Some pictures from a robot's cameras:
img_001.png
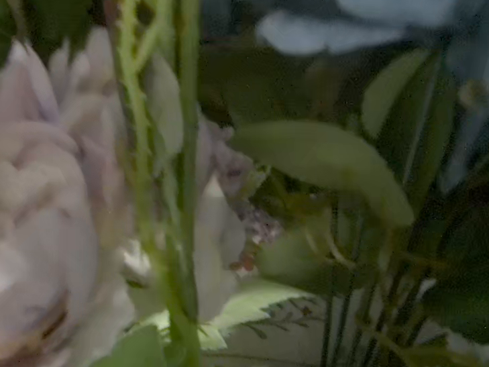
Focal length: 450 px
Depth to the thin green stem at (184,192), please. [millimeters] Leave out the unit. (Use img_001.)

103

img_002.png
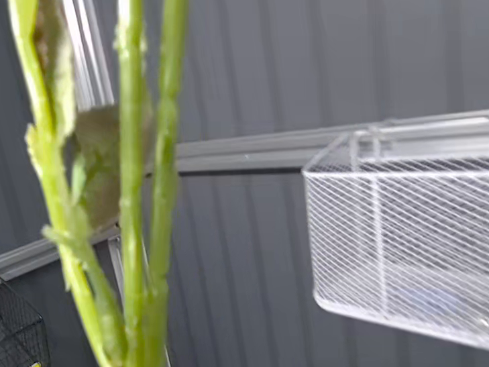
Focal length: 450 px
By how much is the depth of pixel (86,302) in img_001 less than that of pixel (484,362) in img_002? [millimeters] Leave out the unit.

375

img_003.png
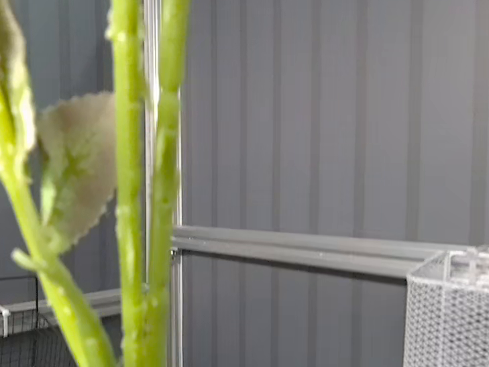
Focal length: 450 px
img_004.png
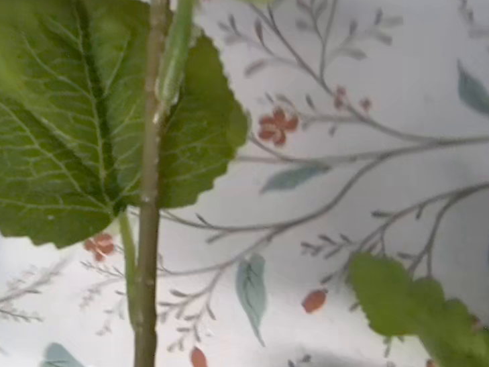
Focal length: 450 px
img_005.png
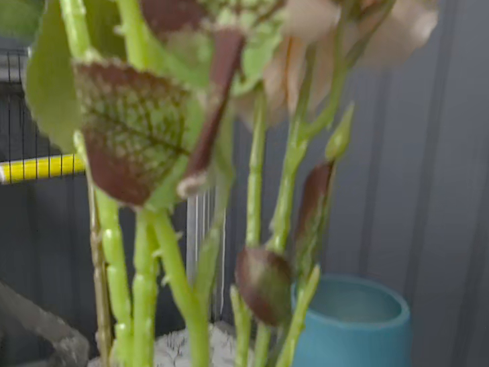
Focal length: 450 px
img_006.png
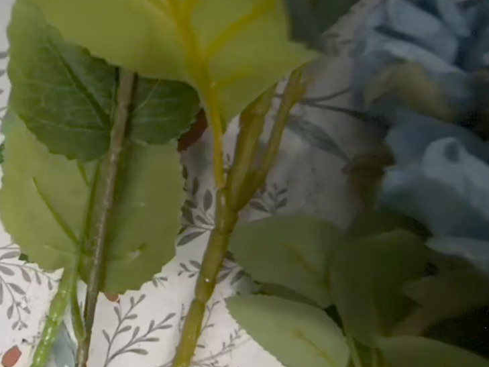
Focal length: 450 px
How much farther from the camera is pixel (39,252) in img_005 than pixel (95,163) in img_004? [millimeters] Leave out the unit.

481

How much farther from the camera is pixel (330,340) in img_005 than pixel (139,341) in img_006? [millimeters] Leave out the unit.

85

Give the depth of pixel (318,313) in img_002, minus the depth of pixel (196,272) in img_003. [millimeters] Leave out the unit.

-165

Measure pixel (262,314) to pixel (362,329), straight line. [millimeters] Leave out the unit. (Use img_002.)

141

